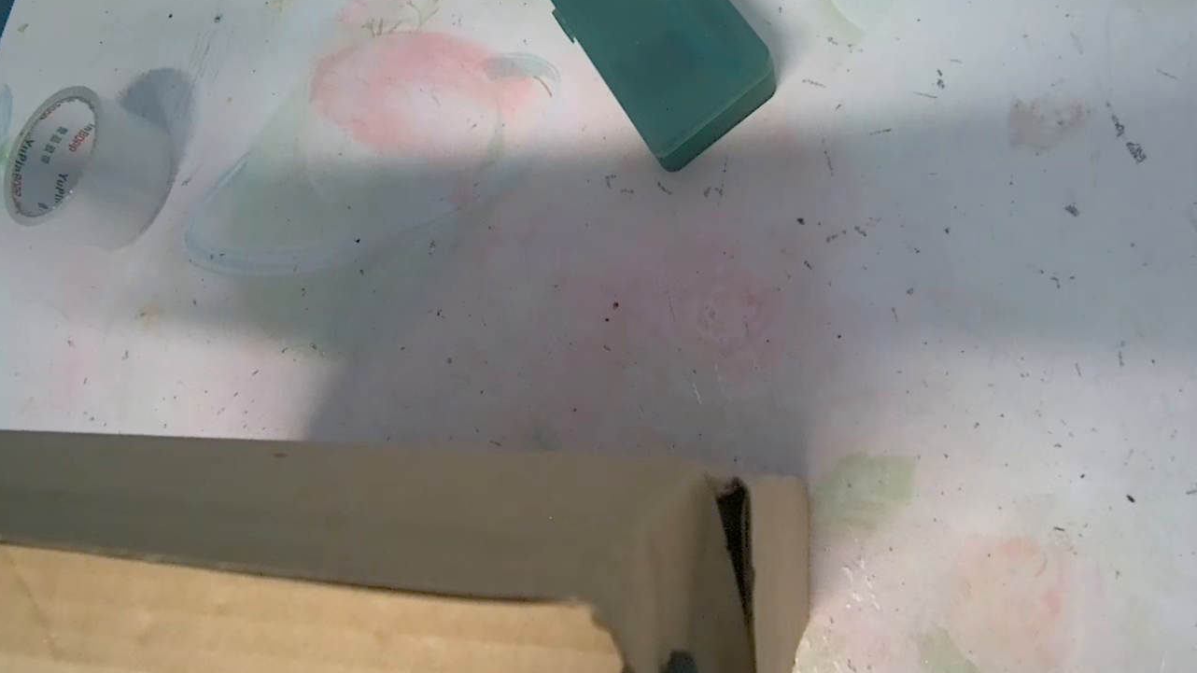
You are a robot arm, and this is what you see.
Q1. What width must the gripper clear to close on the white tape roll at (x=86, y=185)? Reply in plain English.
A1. roughly 106 mm

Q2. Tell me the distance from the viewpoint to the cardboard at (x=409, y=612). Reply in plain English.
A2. Maybe 87 mm.

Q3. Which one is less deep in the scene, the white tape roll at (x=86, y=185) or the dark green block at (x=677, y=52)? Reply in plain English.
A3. The dark green block is closest.

